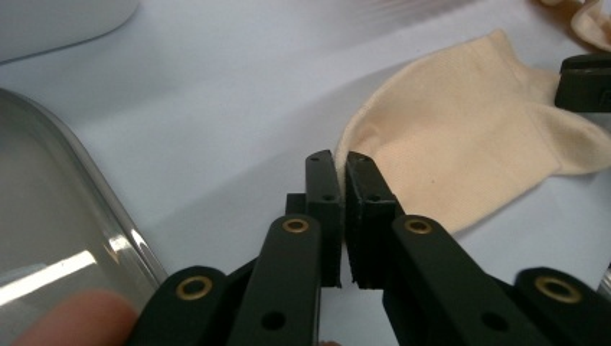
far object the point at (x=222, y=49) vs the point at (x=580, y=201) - The point at (x=580, y=201)
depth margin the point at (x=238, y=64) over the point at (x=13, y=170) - 47 mm
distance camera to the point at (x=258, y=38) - 145 mm
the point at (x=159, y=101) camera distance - 116 mm
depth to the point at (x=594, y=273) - 144 mm
